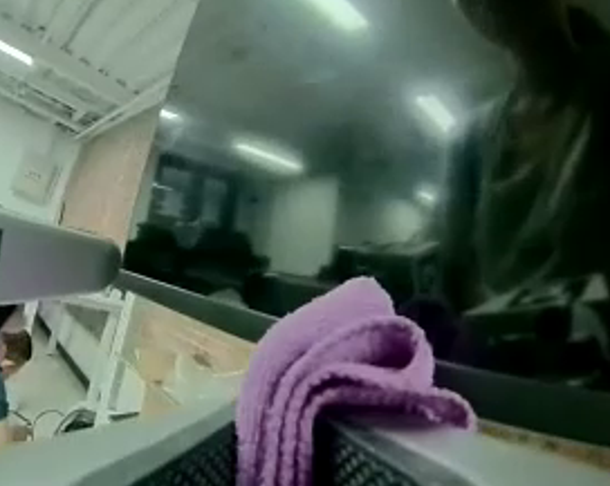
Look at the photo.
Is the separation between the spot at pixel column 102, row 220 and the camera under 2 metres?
nope
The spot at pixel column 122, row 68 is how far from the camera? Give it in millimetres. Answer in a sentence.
The camera is separated from the spot at pixel column 122, row 68 by 2980 millimetres.
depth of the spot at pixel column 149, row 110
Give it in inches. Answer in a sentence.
The distance between the lens and the spot at pixel column 149, row 110 is 120.6 inches.
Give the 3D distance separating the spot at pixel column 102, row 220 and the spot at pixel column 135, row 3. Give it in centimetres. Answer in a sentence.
The distance separating the spot at pixel column 102, row 220 and the spot at pixel column 135, row 3 is roughly 194.2 centimetres.
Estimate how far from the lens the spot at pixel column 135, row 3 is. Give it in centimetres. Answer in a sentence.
The z-distance from the camera to the spot at pixel column 135, row 3 is 208.0 centimetres.
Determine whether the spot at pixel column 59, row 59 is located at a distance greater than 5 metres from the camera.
nope
